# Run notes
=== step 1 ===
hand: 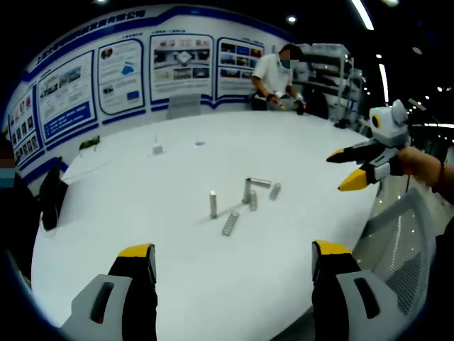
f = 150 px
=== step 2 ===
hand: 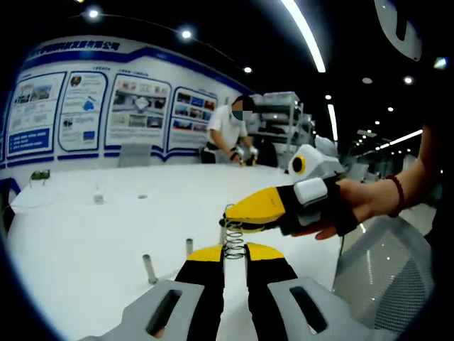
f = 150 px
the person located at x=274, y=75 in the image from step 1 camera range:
131.5 cm
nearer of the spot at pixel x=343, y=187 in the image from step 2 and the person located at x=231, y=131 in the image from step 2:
The spot at pixel x=343, y=187 in the image from step 2
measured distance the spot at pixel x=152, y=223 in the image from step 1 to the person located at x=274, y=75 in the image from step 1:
168.1 cm
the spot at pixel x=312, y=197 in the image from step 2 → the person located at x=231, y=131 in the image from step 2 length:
159.3 cm
